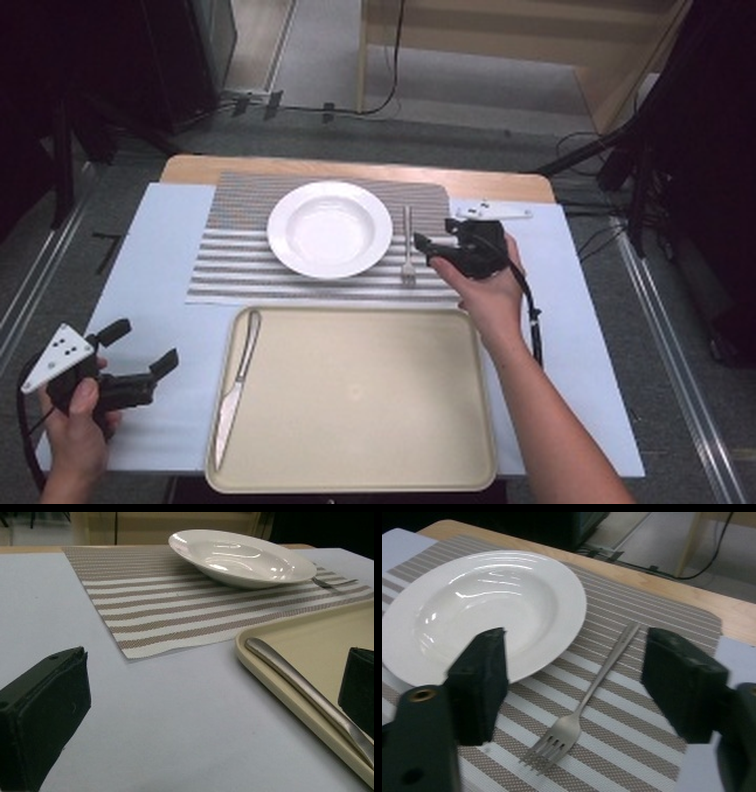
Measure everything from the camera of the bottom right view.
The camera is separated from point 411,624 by 0.259 metres.
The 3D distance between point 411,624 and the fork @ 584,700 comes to 0.196 metres.
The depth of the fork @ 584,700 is 0.226 metres.
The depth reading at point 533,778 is 0.188 metres.
